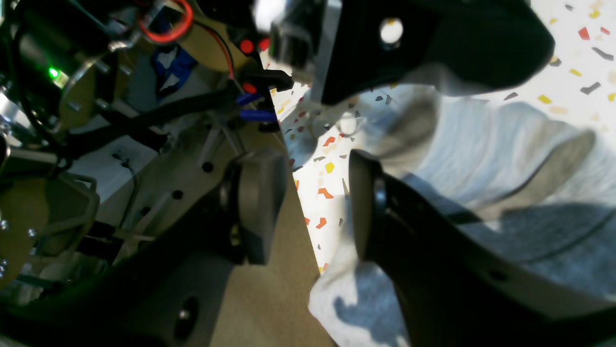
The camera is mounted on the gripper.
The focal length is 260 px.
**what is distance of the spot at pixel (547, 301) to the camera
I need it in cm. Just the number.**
4

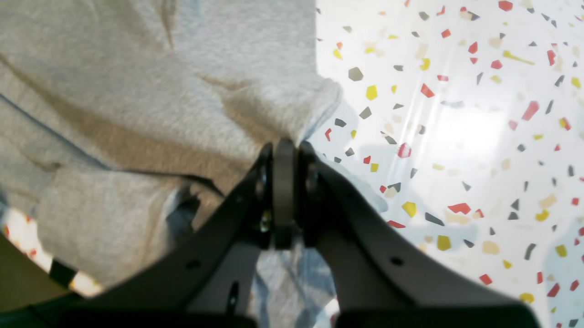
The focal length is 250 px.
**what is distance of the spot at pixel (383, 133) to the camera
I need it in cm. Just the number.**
22

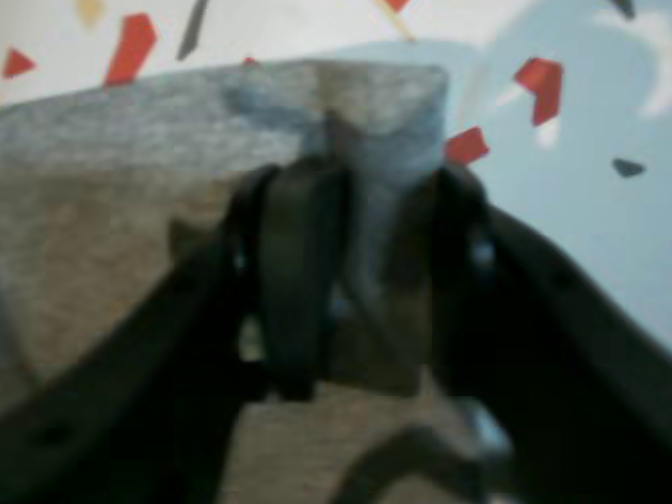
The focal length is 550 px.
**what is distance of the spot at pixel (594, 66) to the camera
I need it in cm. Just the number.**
10

